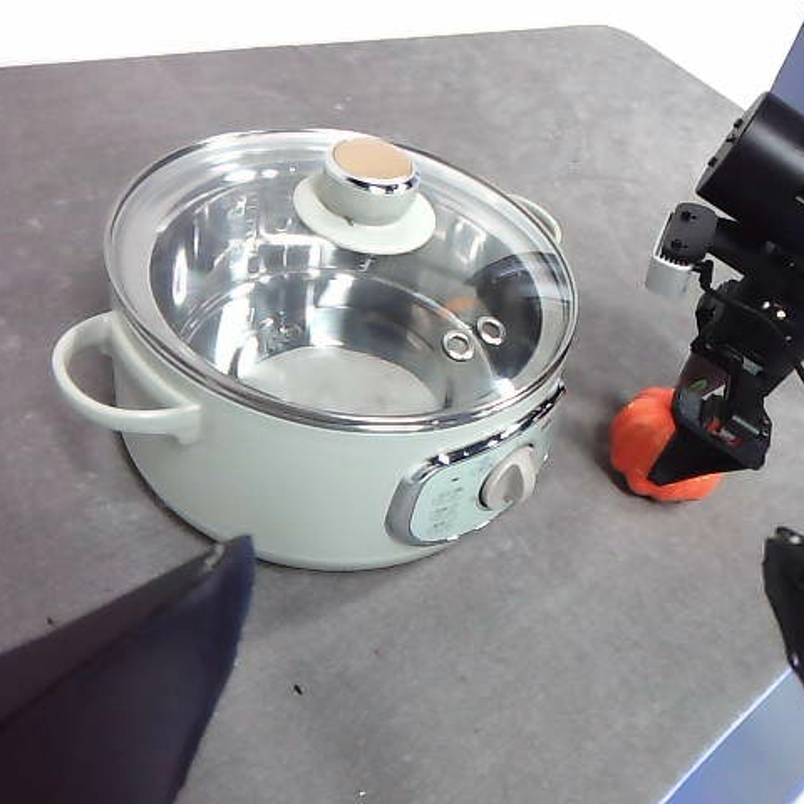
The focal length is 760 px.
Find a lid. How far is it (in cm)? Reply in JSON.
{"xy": [376, 314], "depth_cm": 51.3}
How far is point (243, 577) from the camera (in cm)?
12.6
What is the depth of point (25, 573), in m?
0.389
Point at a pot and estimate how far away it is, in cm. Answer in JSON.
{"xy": [335, 334], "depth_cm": 52.3}
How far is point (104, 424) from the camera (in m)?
0.321
